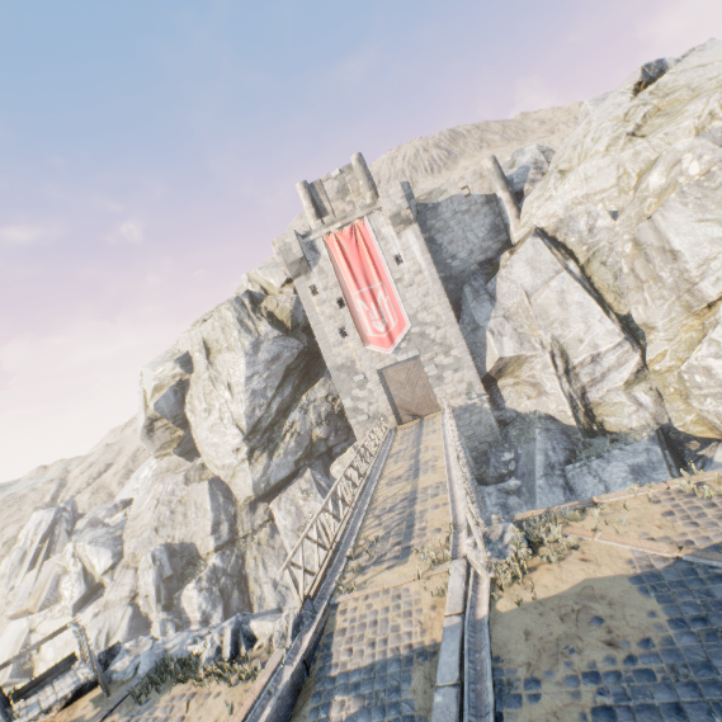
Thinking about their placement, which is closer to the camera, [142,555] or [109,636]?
[109,636]

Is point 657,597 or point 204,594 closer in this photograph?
point 657,597

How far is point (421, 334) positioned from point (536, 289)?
24.5 feet

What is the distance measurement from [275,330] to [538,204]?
19.4 meters

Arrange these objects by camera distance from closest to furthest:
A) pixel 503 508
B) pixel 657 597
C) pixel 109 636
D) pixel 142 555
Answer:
pixel 657 597 → pixel 503 508 → pixel 109 636 → pixel 142 555

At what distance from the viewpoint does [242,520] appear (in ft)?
94.3

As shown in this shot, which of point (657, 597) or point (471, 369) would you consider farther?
point (471, 369)

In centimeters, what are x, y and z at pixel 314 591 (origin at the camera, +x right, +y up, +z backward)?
(-113, -556, -980)

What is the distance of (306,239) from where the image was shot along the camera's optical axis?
27.2m

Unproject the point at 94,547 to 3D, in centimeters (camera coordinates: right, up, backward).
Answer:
(-1972, -1379, -3015)

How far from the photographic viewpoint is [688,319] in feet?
61.2

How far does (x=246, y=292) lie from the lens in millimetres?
31736

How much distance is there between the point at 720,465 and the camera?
1675 centimetres

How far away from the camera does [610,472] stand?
1969 centimetres

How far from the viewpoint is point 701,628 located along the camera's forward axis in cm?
530

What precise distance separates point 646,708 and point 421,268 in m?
23.7

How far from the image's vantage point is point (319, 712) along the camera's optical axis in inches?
273

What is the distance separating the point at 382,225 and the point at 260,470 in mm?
18435

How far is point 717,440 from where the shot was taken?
17609 mm

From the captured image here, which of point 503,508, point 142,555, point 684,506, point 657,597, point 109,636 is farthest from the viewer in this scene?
point 142,555

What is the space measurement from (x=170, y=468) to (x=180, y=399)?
6.27 metres

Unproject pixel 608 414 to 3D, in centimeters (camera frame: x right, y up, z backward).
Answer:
(1320, -283, -2159)

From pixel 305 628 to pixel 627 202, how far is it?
25284mm
